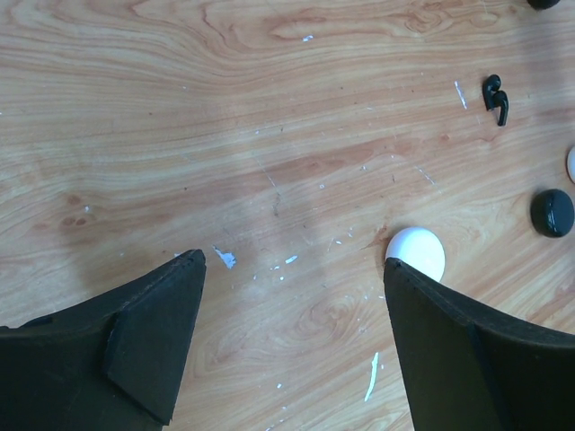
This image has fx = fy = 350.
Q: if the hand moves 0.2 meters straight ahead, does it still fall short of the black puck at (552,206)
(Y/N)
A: N.
